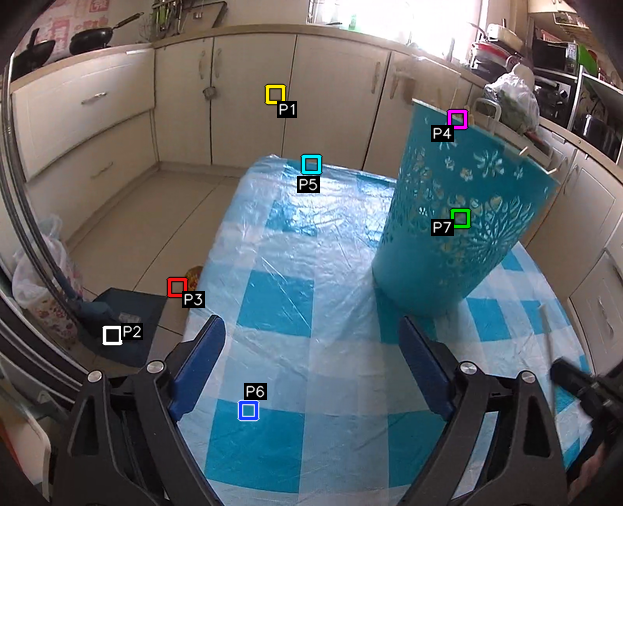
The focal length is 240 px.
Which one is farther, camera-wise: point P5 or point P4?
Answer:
Point P5
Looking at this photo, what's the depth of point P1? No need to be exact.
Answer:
Approximately 822 mm
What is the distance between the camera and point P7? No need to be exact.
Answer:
Approximately 120 mm
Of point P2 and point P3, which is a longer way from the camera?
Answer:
Point P3
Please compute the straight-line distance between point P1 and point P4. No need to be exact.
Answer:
Approximately 957 mm
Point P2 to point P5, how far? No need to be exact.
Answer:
Approximately 524 mm
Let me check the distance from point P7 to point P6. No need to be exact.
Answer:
Approximately 171 mm
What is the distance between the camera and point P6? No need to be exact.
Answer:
Approximately 119 mm
